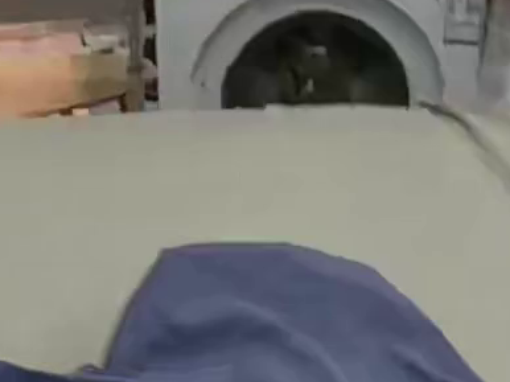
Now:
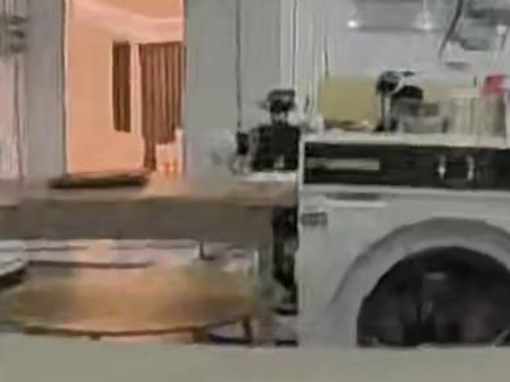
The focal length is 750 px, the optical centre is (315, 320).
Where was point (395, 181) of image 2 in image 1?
out of view
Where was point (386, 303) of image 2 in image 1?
[258, 77]
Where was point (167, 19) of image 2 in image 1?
out of view
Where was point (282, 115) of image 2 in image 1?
out of view
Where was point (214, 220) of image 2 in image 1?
out of view
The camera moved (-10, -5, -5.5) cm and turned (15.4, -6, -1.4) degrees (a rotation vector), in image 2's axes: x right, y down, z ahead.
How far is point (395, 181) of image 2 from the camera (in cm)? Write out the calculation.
In image 1: out of view, so can't triangulate
Estimated depth ≈ 137.3 cm
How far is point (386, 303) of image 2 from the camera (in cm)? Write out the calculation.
In image 1: (258, 77)
Lens distortion: too large to triangulate
Estimated depth ≈ 146.8 cm
